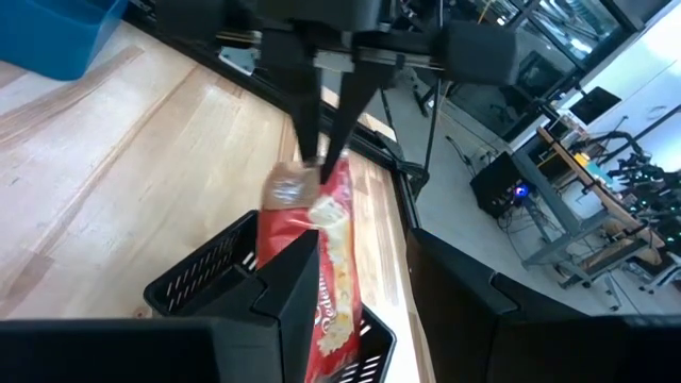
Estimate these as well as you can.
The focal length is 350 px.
### keeping the gripper still, which horizontal direction in the frame should the popcorn bag at x=305, y=205 go to line up with it?
Right.

### If we moved the basket at x=218, y=265 instead of the camera, which way sideways would it need to go to be horizontally centred in the photo?
Right.

### Answer up or down. In the frame, which way is the popcorn bag at x=305, y=205 from the basket at x=218, y=265?
Up.

